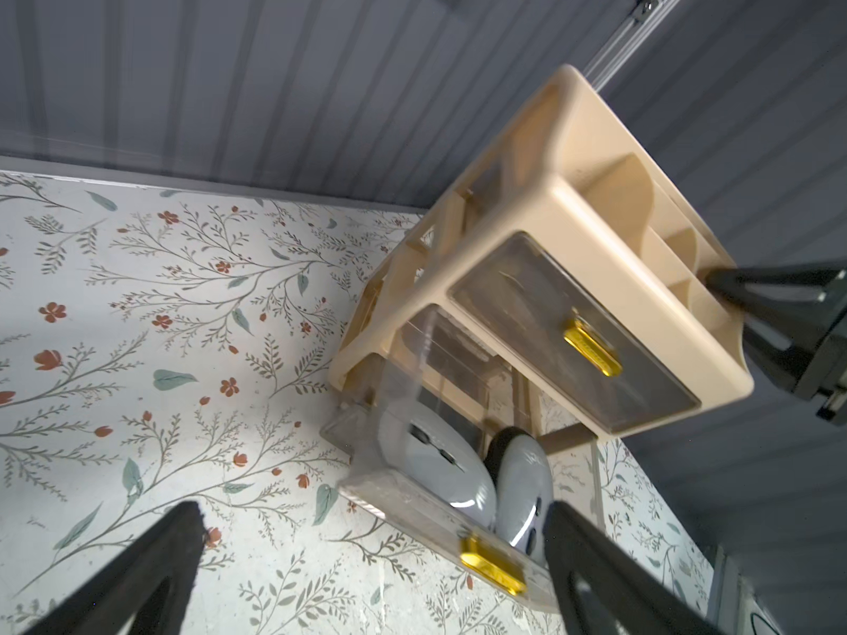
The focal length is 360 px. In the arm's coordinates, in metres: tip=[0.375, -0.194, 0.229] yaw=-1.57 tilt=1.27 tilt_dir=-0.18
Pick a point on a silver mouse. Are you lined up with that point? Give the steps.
Silver mouse: pixel (514, 481)
Going straight down, the gripper lands at: (206, 608)
Offset right in the image ≈ 0.176 m
Offset up in the image ≈ 0.069 m
Image right, in the arm's axes = (cos(yaw), sin(yaw)) = (cos(-1.57), sin(-1.57)) = (0.001, -1.000)
Image up, in the arm's axes = (-sin(yaw), cos(yaw)) = (1.000, 0.001)
Move = offset right · image right + offset up · image up = 0.176 · (0.001, -1.000) + 0.069 · (1.000, 0.001) = (0.069, -0.176) m
Target = tip + move = (0.375, -0.194) + (0.069, -0.176) = (0.444, -0.370) m
Distance to move = √(0.069² + (-0.176)²) = 0.189 m
Lined up (within 0.02 m)? 0.189 ≥ 0.02, so no
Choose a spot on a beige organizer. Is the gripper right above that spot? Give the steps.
Beige organizer: pixel (564, 252)
Going straight down, the gripper lands at: (206, 608)
Offset right in the image ≈ 0.096 m
Offset up in the image ≈ 0.126 m
Image right, in the arm's axes = (cos(yaw), sin(yaw)) = (cos(-1.57), sin(-1.57)) = (0.001, -1.000)
Image up, in the arm's axes = (-sin(yaw), cos(yaw)) = (1.000, 0.001)
Move = offset right · image right + offset up · image up = 0.096 · (0.001, -1.000) + 0.126 · (1.000, 0.001) = (0.126, -0.096) m
Target = tip + move = (0.375, -0.194) + (0.126, -0.096) = (0.501, -0.290) m
Distance to move = √(0.126² + (-0.096)²) = 0.158 m
Lined up (within 0.02 m)? 0.158 ≥ 0.02, so no
